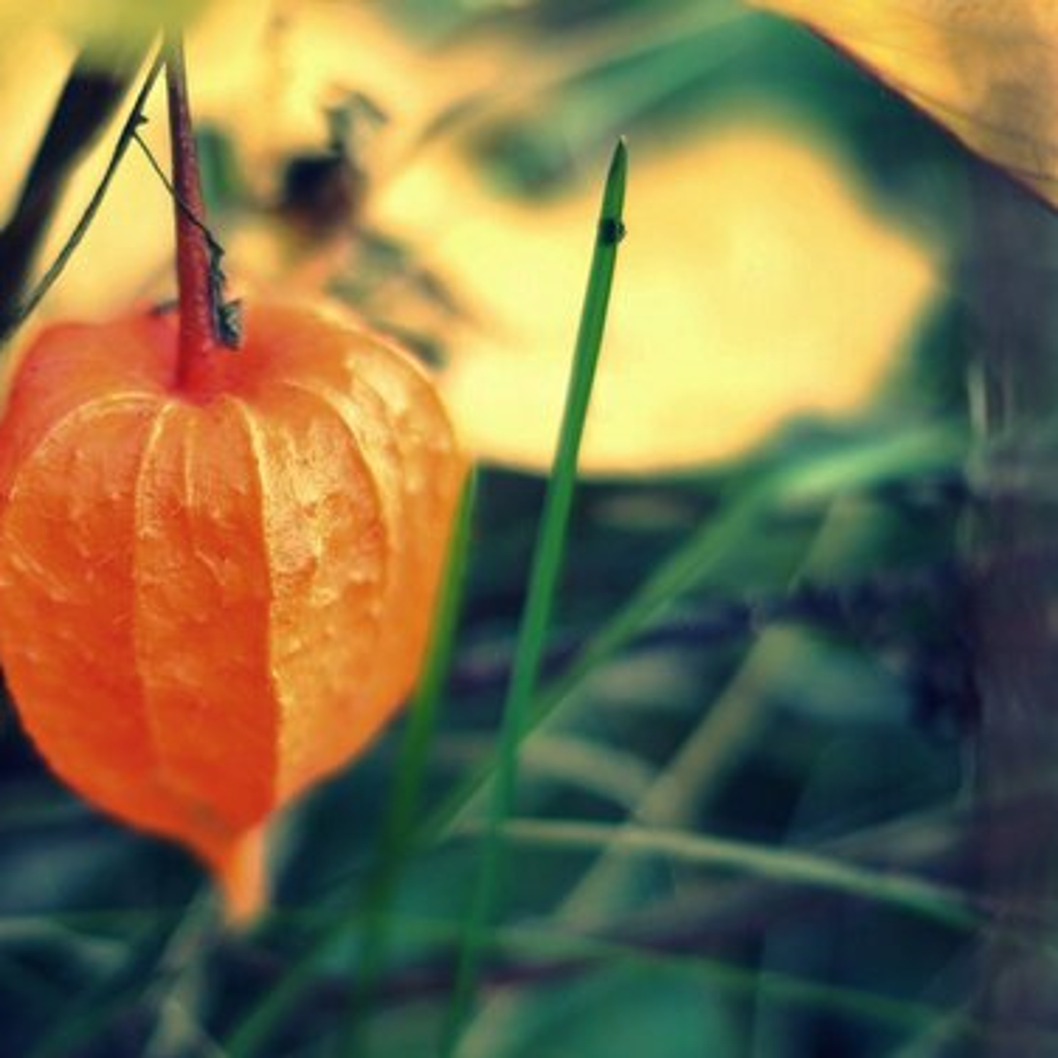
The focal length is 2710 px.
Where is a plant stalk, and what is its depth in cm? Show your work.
Pixel: (192, 237)
Opposite edges: (173, 32), (204, 389)
Span in the image = sqrt((204 - 173)^2 + (389 - 32)^2) = 358 px
Actual span: about 3.0 cm
Distance from the camera = focal length * actual span / span in the image = 2710 * 3.0 / 358 = 22.7 cm
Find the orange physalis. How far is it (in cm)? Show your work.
Pixel: (212, 552)
Opposite edges: (178, 71), (229, 907)
Span in the image = sqrt((229 - 178)^2 + (907 - 71)^2) = 838 px
Actual span: about 7.0 cm
Distance from the camera = focal length * actual span / span in the image = 2710 * 7.0 / 838 = 22.6 cm
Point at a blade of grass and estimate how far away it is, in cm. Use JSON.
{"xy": [538, 606], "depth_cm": 26.6}
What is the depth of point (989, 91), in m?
0.22
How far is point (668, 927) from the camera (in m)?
0.33
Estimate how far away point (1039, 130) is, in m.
0.22
